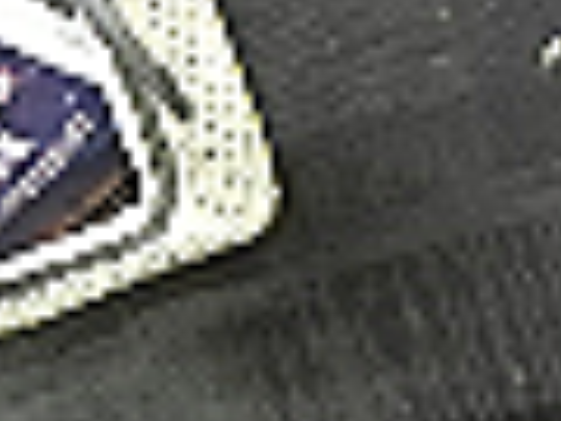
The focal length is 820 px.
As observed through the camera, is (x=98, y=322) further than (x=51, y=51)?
Yes

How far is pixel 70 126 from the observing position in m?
0.453

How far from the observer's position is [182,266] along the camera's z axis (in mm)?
587

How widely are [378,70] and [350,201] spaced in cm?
8.4

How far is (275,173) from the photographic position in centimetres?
56.5

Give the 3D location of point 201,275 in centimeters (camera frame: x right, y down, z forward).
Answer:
(-5.7, 4.7, 58.2)

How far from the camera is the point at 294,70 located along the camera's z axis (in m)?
0.562

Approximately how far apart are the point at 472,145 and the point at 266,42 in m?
0.151

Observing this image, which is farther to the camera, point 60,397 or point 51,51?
point 60,397

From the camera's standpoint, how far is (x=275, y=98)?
0.566m

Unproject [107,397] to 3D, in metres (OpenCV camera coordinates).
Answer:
(-0.132, 0.143, 0.603)

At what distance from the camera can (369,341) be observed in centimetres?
54.7

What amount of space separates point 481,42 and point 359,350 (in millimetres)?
205

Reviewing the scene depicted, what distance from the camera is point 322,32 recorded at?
557 mm

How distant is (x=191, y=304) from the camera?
0.583 m

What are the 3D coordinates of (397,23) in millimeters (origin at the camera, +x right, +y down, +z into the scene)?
(71, -116, 543)

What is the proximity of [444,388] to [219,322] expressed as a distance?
0.513 ft

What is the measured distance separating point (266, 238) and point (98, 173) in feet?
0.428

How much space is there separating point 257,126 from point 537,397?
0.804 ft

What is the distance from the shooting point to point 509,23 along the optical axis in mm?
524
